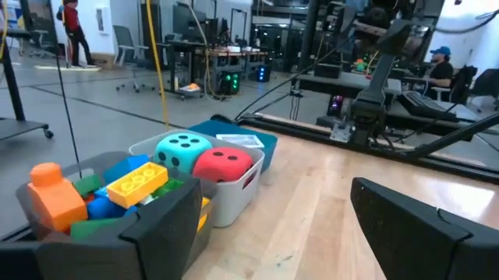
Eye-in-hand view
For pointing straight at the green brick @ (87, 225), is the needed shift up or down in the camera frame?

down

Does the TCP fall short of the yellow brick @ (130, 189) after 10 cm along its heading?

Yes

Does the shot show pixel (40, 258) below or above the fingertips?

Below

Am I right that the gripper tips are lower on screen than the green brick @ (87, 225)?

No

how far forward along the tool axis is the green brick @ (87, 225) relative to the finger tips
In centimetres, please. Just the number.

10.8

